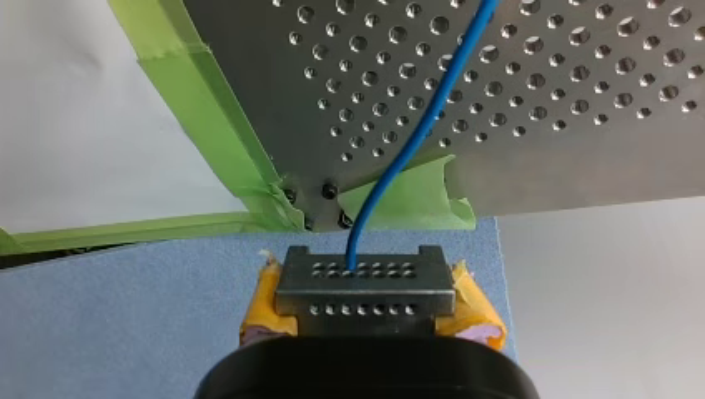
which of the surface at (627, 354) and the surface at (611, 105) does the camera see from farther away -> Comparing how far the surface at (627, 354) and the surface at (611, 105) are from the camera, the farther is the surface at (627, 354).
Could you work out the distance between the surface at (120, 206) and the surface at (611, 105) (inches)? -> The 3D distance between the surface at (120, 206) and the surface at (611, 105) comes to 13.4 inches.
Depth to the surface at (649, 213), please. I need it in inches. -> The distance from the camera to the surface at (649, 213) is 20.4 inches.
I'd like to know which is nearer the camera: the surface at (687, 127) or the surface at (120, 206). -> Between the surface at (120, 206) and the surface at (687, 127), the nearer to the camera turns out to be the surface at (687, 127).
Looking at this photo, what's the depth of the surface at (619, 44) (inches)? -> The depth of the surface at (619, 44) is 9.1 inches.
